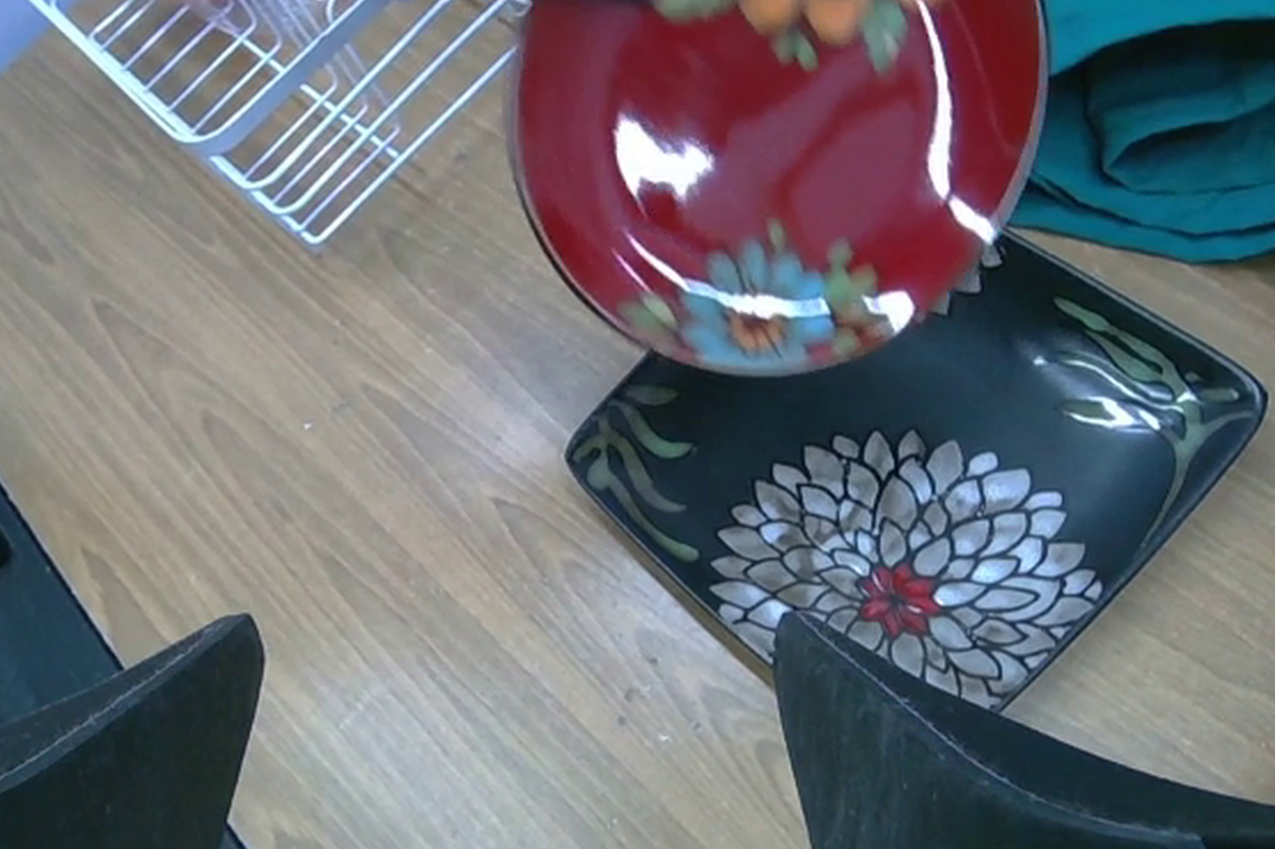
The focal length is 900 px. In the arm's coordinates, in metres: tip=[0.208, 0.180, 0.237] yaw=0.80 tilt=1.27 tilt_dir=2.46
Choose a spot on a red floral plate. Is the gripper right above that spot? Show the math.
Red floral plate: pixel (769, 189)
Going straight down, the gripper lands at: (683, 774)
Error right in the picture: about 0.053 m
Error up in the picture: about 0.166 m
Picture right, in the arm's axes = (cos(yaw), sin(yaw)) = (cos(0.80), sin(0.80)) = (0.697, 0.717)
Picture up, in the arm's axes = (-sin(yaw), cos(yaw)) = (-0.717, 0.697)
Move = error right * picture right + error up * picture up = 0.053 * (0.697, 0.717) + 0.166 * (-0.717, 0.697) = (-0.082, 0.154) m
Goal = tip + move = (0.208, 0.180) + (-0.082, 0.154) = (0.126, 0.334) m
Distance to move = sqrt((-0.082)^2 + 0.154^2) = 0.174 m
Lined up (within 0.02 m)? 0.174 >= 0.02, so no
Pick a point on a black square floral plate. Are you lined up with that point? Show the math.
Black square floral plate: pixel (948, 494)
Going straight down, the gripper lands at: (683, 774)
Error right in the picture: about 0.110 m
Error up in the picture: about 0.099 m
Picture right, in the arm's axes = (cos(yaw), sin(yaw)) = (cos(0.80), sin(0.80)) = (0.697, 0.717)
Picture up, in the arm's axes = (-sin(yaw), cos(yaw)) = (-0.717, 0.697)
Move = error right * picture right + error up * picture up = 0.110 * (0.697, 0.717) + 0.099 * (-0.717, 0.697) = (0.006, 0.148) m
Goal = tip + move = (0.208, 0.180) + (0.006, 0.148) = (0.214, 0.328) m
Distance to move = sqrt(0.006^2 + 0.148^2) = 0.148 m
Lined up (within 0.02 m)? 0.148 >= 0.02, so no
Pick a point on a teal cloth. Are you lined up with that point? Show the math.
Teal cloth: pixel (1156, 150)
Going straight down, the gripper lands at: (683, 774)
Error right in the picture: about 0.212 m
Error up in the picture: about 0.237 m
Picture right, in the arm's axes = (cos(yaw), sin(yaw)) = (cos(0.80), sin(0.80)) = (0.697, 0.717)
Picture up, in the arm's axes = (-sin(yaw), cos(yaw)) = (-0.717, 0.697)
Move = error right * picture right + error up * picture up = 0.212 * (0.697, 0.717) + 0.237 * (-0.717, 0.697) = (-0.022, 0.317) m
Goal = tip + move = (0.208, 0.180) + (-0.022, 0.317) = (0.186, 0.497) m
Distance to move = sqrt((-0.022)^2 + 0.317^2) = 0.318 m
Lined up (within 0.02 m)? 0.318 >= 0.02, so no
